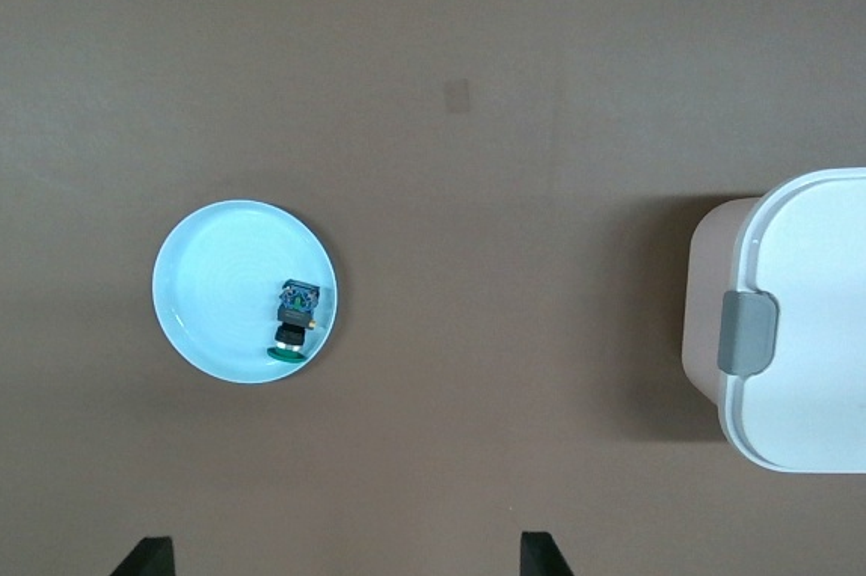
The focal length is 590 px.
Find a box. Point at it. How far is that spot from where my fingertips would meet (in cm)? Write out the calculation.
Where the fingertips would meet: at (351, 544), depth ≈ 16.4 cm
Box: at (806, 338), depth ≈ 44.1 cm
Forward = object depth − fingertip depth = 44.1 − 16.4 = 27.7 cm
Right of the fingertips ≈ 32.9 cm
Down from the fingertips ≈ -5.1 cm
Distance = √(forward² + right² + down²) = √(27.7² + 32.9² + (-5.1)²) = 43.3 cm
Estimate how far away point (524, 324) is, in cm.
59.5
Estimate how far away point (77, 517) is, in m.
0.657
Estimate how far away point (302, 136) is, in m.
0.562
